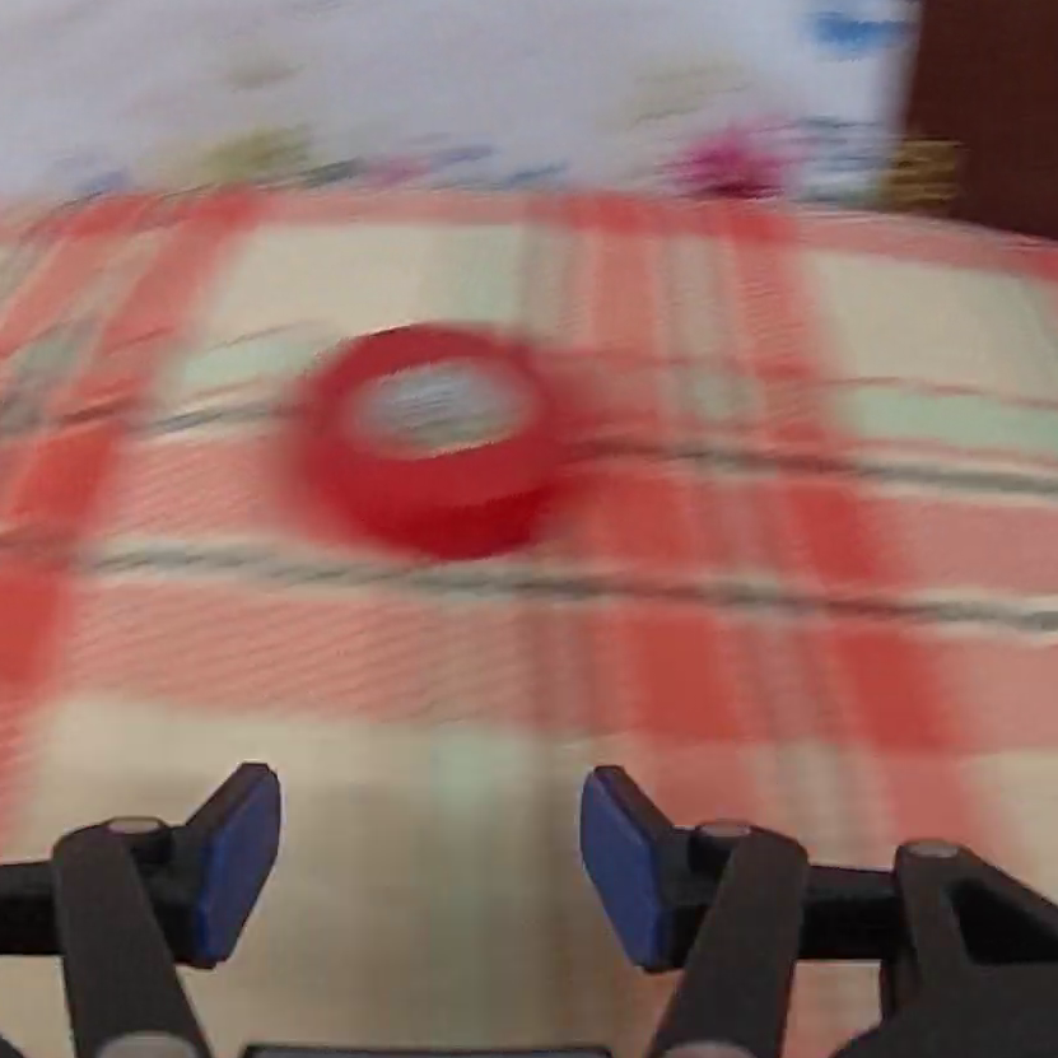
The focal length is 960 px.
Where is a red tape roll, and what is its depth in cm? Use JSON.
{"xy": [433, 432], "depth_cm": 21.5}
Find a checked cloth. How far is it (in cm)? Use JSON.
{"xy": [935, 530], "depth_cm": 21.6}
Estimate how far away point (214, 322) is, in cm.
27.1
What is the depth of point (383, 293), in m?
0.283
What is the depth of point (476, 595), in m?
0.202
